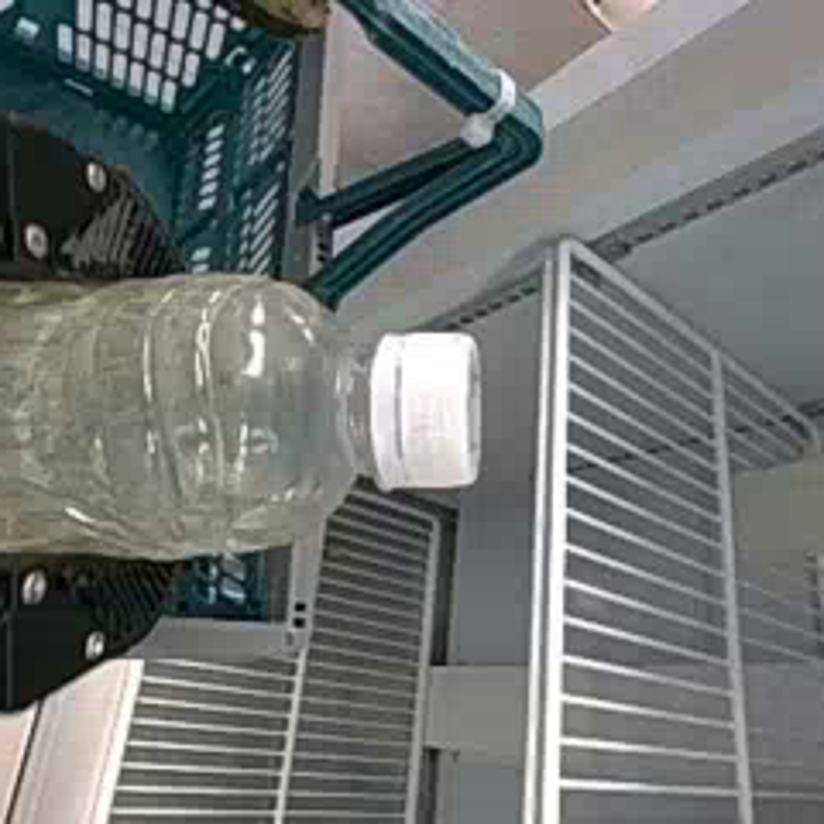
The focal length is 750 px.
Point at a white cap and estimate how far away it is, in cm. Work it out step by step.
Location: (427, 365)
Edges: (425, 334), (425, 485)
Apparent size = 485 - 334 = 151 px
True size ≈ 2.9 cm
Depth = focal length · true size / apparent size = 750 · 2.9 / 151 = 14.4 cm
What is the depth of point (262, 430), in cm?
13.3
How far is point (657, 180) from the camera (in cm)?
38.0
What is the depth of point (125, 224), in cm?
15.9
